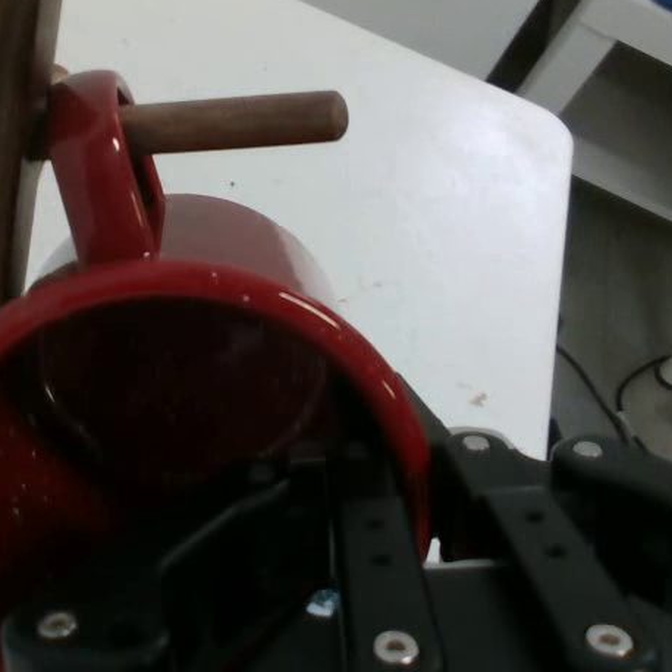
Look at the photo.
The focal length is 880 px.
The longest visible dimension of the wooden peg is 1.6 inches.
